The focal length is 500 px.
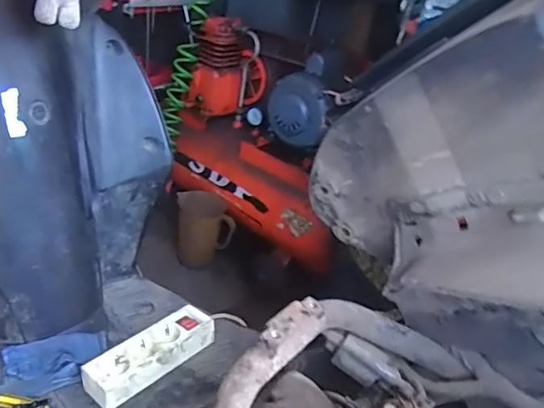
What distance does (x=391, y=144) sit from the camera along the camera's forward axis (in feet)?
1.578

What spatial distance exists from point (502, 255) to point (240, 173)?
842 millimetres

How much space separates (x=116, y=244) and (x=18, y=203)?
0.770 feet

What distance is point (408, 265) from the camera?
1.591ft

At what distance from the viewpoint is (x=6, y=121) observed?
0.513m

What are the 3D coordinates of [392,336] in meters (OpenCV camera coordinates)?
(0.102, 0.118, 0.481)

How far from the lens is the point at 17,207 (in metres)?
0.542

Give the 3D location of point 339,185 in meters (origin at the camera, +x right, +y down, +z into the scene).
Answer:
(0.063, -0.018, 0.528)

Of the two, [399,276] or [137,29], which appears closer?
[399,276]

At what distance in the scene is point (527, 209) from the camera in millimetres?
428

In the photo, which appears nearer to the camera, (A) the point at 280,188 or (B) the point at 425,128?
(B) the point at 425,128

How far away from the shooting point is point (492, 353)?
462mm

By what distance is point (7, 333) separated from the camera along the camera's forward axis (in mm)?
598

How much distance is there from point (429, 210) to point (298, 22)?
1012 millimetres

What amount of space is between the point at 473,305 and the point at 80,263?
1.409 feet

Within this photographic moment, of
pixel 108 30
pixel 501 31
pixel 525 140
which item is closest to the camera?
pixel 501 31

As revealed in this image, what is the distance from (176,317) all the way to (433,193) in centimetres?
38.6

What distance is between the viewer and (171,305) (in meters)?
0.774

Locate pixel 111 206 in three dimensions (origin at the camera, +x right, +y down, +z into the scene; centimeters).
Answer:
(-24.0, 0.4, 71.6)

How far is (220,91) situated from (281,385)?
0.963 meters

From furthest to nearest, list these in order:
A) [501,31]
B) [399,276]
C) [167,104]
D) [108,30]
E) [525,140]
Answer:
[167,104] → [108,30] → [399,276] → [525,140] → [501,31]

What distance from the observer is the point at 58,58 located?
1.731 ft

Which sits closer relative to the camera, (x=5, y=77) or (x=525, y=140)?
(x=525, y=140)
